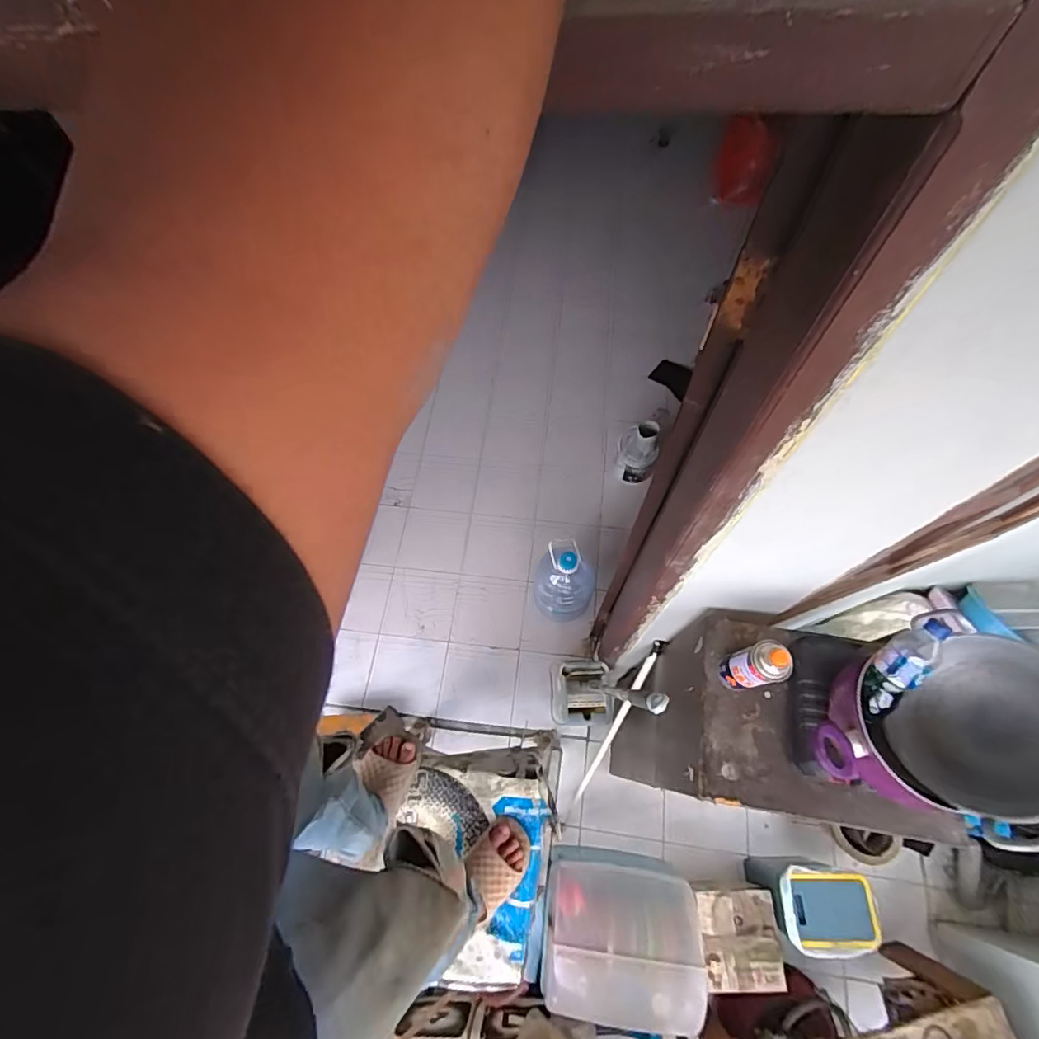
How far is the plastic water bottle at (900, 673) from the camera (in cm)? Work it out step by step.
Edge pixels: (861, 710), (949, 626)
True size ≈ 19.3 cm
Size in pixels = √((949 − 861)² + (710 − 626)²) = 122 px
Focal length ≈ 520 px
Depth = focal length × true size ÷ size in pixels = 520 × 19.3 ÷ 122 = 82.3 cm
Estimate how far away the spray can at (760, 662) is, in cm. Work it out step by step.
Edge pixels: (718, 674), (793, 658)
True size ≈ 13.4 cm
Size in pixels = √((793 − 718)² + (674 − 658)²) = 77 px
Depth = focal length × true size ÷ size in pixels = 520 × 13.4 ÷ 77 = 90.5 cm
